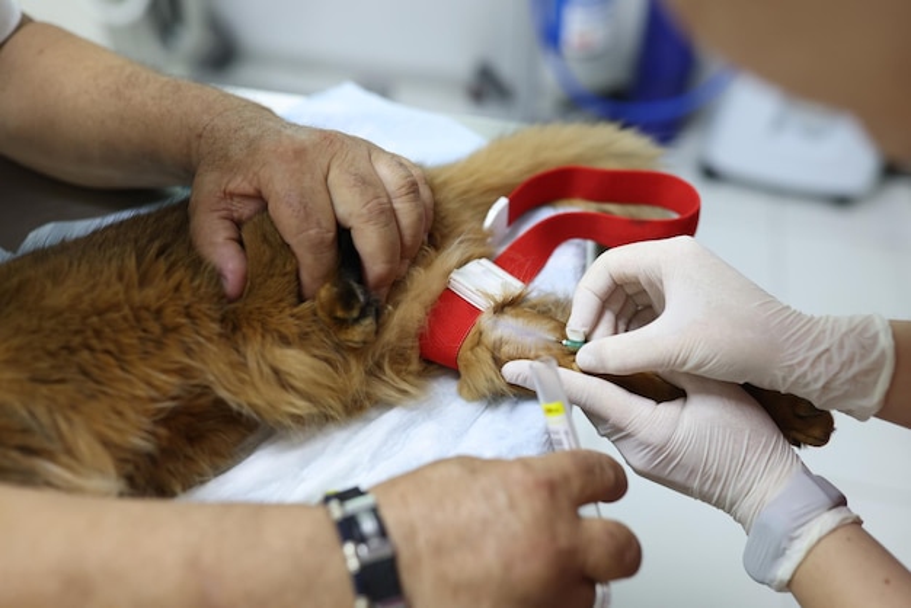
Q: Depth check: which is nearer the camera, the white latex glove at column 715, row 463 or the red tourniquet band?
A: the white latex glove
Q: Measure longest side of the white latex glove at column 715, row 463. (in centimeters)
A: 20.8 centimetres
Q: How far is the white latex glove at column 715, row 463 located from the red tourniquet band at column 566, row 229? (in centimeters)
A: 19.8 centimetres
